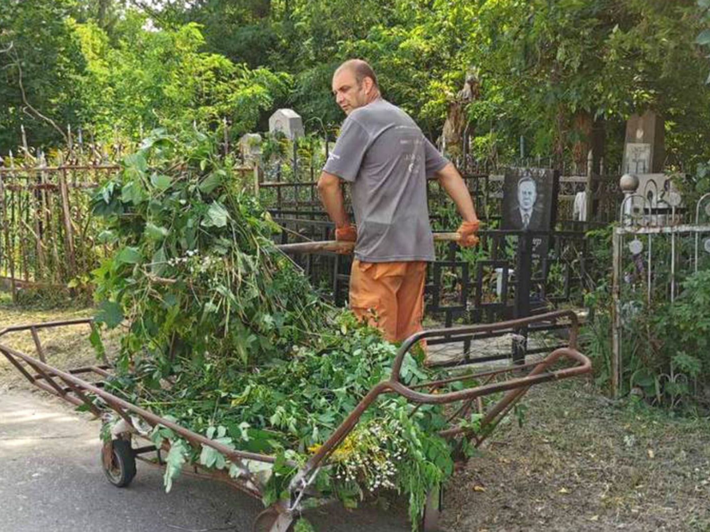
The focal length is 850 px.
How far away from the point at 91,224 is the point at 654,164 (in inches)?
237

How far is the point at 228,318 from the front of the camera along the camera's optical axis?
3.79 meters

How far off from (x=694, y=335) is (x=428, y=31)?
514 inches

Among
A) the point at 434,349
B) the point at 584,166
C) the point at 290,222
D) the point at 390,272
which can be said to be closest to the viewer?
the point at 390,272

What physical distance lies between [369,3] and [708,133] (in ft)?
21.3

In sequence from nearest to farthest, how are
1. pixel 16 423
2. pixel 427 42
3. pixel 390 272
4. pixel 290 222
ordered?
pixel 390 272
pixel 16 423
pixel 290 222
pixel 427 42

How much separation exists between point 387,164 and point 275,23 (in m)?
22.5

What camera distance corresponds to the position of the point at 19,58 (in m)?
18.0

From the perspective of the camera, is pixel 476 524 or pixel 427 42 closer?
pixel 476 524

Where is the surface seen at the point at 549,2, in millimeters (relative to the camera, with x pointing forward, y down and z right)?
(6657, -2078, 1529)

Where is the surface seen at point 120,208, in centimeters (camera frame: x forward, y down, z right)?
(398, -27, -110)

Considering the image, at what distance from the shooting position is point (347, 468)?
306 centimetres

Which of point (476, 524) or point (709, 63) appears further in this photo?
point (709, 63)

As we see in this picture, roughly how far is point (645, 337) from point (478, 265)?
1.33 m

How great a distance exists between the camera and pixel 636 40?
621 cm

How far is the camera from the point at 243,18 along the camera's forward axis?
91.9ft

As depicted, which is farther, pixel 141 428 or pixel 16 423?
pixel 16 423

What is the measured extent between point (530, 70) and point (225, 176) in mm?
4388

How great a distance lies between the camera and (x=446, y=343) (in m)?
6.08

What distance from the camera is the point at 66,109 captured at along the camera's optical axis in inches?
746

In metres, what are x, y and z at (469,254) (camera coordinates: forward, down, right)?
(8.12, -0.11, 1.10)

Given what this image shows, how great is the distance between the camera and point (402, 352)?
276cm

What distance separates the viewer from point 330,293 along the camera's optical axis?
643 cm
